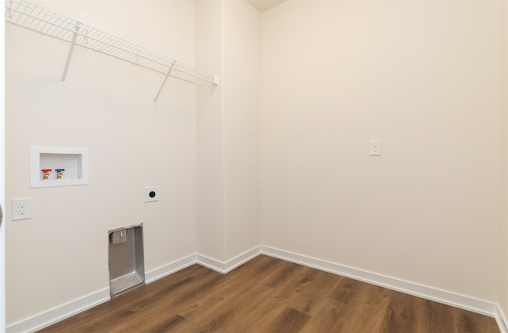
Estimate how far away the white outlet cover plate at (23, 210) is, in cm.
143.9
